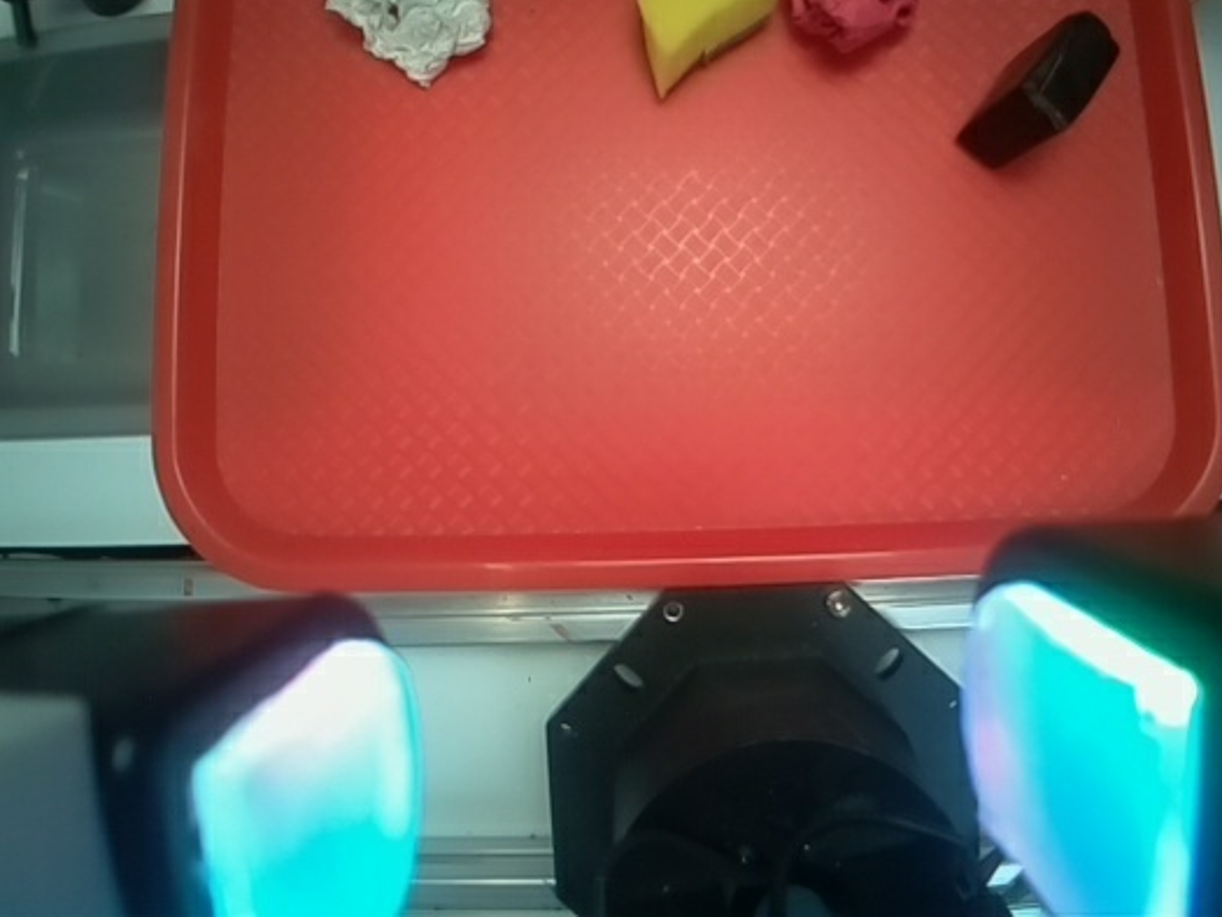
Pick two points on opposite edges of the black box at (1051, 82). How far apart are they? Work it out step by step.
Actual span: about 6.5 cm
Edges: (975, 160), (1106, 28)
Span in the image = sqrt((1106 - 975)^2 + (160 - 28)^2) = 186 px
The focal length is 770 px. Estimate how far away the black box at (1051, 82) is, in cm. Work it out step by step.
Depth = focal length * actual span / span in the image = 770 * 6.5 / 186 = 26.9 cm
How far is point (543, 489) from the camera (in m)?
0.289
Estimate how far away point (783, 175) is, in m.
0.302
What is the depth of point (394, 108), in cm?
30.1
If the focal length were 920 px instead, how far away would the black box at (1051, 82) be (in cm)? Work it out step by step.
Depth = focal length * actual span / span in the image = 920 * 6.5 / 186 = 32.2 cm
